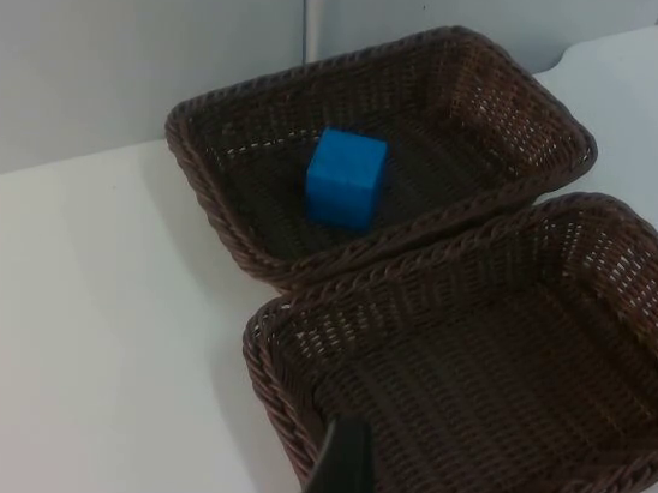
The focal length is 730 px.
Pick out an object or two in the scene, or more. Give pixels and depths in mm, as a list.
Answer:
- blue cube (348, 178): 525 mm

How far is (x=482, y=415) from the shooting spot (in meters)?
0.474

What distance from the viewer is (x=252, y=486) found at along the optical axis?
0.450m

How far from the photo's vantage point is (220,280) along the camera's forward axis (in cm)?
55.0

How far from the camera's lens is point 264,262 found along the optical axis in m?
0.472

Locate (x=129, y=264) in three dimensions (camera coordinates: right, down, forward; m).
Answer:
(-0.150, 0.014, 0.555)

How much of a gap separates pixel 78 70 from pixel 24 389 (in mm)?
241

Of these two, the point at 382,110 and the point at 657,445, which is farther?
the point at 382,110

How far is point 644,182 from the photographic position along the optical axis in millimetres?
639

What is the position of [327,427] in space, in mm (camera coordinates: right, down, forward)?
(-1, 113, 458)

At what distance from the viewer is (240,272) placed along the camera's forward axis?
555 millimetres

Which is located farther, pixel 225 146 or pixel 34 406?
pixel 225 146

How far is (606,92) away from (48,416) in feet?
1.868

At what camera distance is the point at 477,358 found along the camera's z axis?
19.78 inches

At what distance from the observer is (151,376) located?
1.626ft

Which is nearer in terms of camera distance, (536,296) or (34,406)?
(34,406)

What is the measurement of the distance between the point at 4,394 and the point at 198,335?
129 millimetres

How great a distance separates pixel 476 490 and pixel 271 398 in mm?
137
